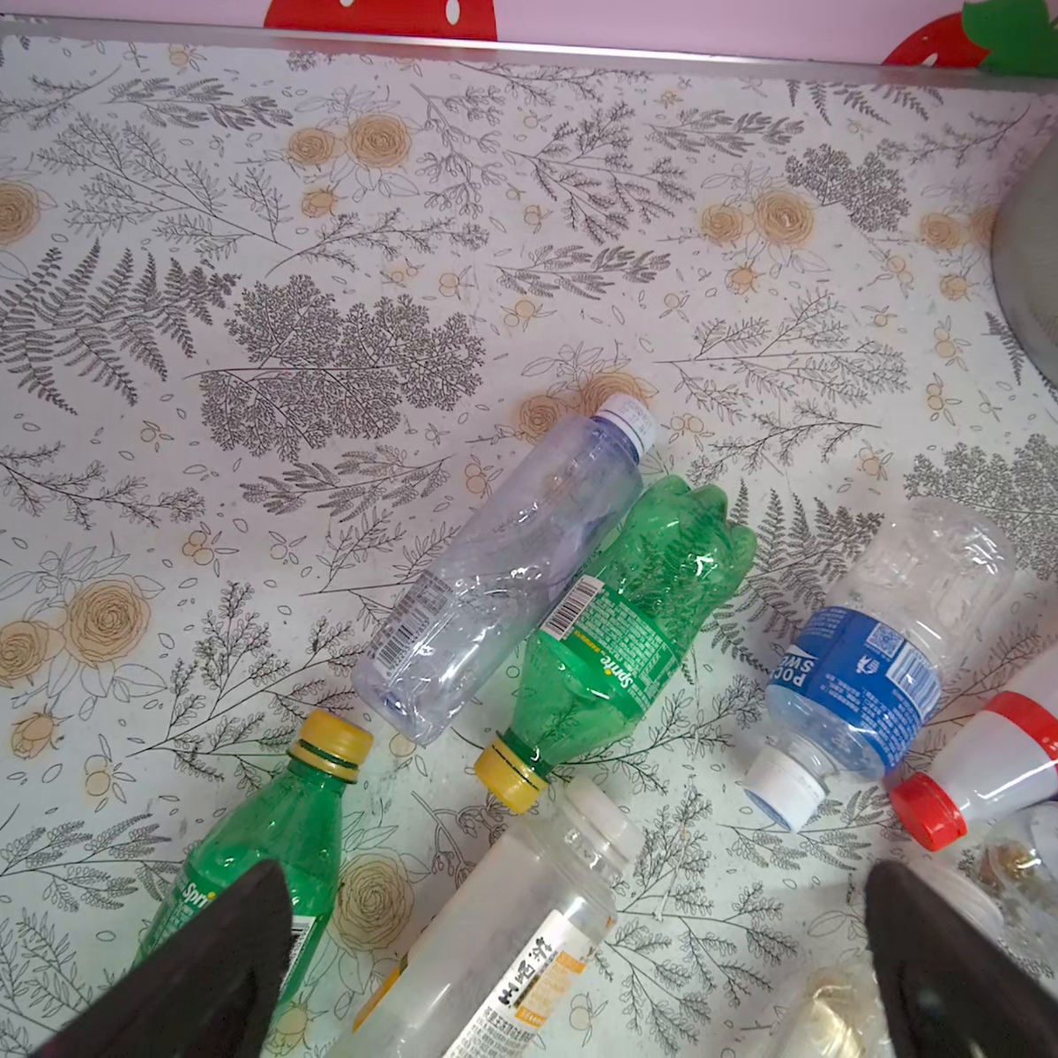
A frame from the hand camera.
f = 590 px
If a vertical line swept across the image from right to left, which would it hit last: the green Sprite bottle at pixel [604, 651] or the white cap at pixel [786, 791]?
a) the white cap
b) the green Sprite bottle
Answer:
b) the green Sprite bottle
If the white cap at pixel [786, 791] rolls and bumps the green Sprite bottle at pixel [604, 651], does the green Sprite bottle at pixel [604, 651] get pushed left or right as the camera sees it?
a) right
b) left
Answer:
b) left
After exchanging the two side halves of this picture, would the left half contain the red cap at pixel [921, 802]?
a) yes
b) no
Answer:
a) yes
